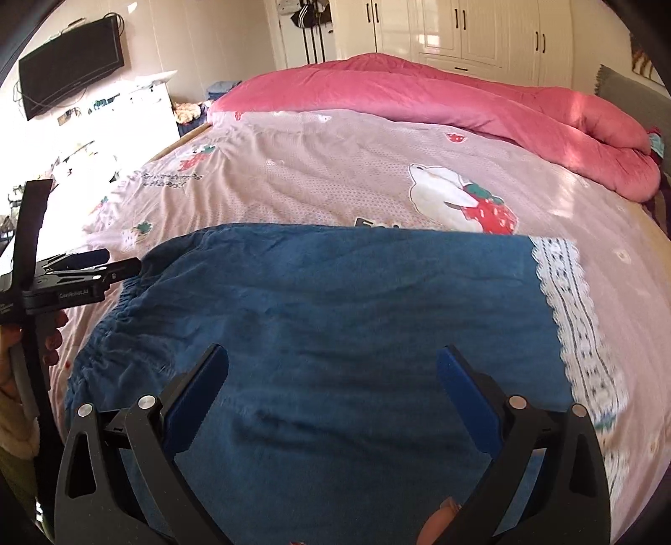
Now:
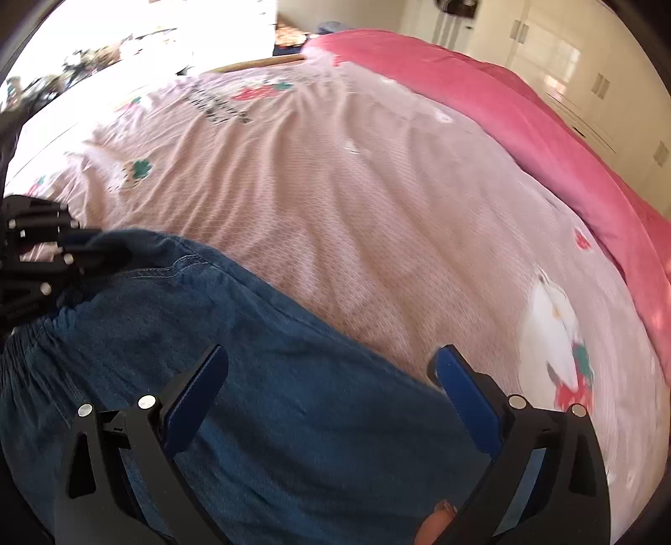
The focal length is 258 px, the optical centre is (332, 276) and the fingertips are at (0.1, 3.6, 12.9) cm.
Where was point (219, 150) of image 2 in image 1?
[193, 197]
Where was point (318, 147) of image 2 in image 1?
[251, 171]
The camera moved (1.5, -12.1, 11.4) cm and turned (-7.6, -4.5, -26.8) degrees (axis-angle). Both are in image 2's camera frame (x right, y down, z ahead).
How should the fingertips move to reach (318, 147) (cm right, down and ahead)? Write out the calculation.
In image 1: (251, 171)
Lens distortion: too large to triangulate
Depth by eye ≈ 24.9 cm
Right of the camera ≈ -1.5 cm
Down from the camera ≈ -13.7 cm
From the fingertips = (right, down, depth) − fingertips = (-1.5, -13.7, 24.9) − (0.1, 3.6, 12.9) = (-1.6, -17.3, 12.0) cm
Would closing now pinch that exact spot? no
